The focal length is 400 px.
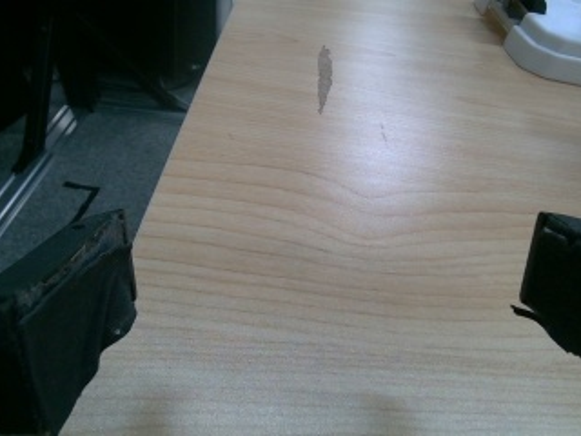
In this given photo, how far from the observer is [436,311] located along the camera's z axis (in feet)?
0.448

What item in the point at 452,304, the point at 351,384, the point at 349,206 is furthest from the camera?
the point at 349,206

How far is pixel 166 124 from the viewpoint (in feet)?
4.060

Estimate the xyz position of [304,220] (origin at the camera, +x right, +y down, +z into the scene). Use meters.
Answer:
(0.005, 0.001, 0.157)

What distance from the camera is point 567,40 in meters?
0.270

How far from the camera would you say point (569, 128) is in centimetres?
24.0

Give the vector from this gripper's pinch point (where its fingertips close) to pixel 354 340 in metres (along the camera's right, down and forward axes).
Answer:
(0.012, 0.031, 0.011)

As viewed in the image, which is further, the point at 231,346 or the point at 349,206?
the point at 349,206

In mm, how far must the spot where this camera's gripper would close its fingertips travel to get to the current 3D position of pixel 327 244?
37

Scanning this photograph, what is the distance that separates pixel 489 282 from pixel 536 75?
0.707 feet

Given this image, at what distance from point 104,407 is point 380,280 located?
9.4cm

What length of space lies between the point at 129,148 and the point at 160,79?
0.886 ft

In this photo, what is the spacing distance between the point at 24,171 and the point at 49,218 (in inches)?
7.70

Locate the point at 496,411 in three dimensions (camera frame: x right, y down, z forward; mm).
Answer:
(61, 57, 116)

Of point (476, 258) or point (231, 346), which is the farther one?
point (476, 258)

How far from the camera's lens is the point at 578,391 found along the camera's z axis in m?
0.123

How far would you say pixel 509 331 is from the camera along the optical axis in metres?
0.135

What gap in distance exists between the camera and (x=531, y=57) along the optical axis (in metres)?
0.283

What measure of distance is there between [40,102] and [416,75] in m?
1.078

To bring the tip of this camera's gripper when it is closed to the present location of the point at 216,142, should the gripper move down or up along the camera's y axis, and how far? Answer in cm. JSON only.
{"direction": "up", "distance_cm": 4.3}

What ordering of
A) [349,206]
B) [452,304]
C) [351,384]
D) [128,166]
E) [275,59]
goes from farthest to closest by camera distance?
[128,166], [275,59], [349,206], [452,304], [351,384]

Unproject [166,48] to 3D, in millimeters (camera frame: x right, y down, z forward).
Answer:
(-375, -512, 1180)

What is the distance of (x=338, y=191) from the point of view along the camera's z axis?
0.171 m

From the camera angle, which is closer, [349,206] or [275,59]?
[349,206]

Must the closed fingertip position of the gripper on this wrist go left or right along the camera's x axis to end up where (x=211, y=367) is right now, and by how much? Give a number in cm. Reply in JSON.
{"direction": "left", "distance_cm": 3.1}

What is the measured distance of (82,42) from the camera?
3.669 feet
